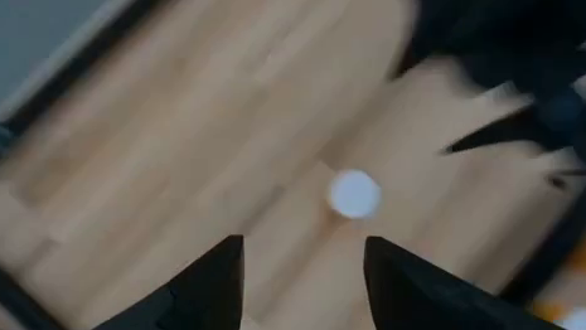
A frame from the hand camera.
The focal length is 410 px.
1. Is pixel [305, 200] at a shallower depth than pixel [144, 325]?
No.
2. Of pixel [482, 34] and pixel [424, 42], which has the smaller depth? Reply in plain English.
Of pixel [482, 34] and pixel [424, 42], the camera is closer to pixel [482, 34].
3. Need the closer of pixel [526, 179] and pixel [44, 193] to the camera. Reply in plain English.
Comparing pixel [526, 179] and pixel [44, 193], the smaller distance from the camera belongs to pixel [44, 193].
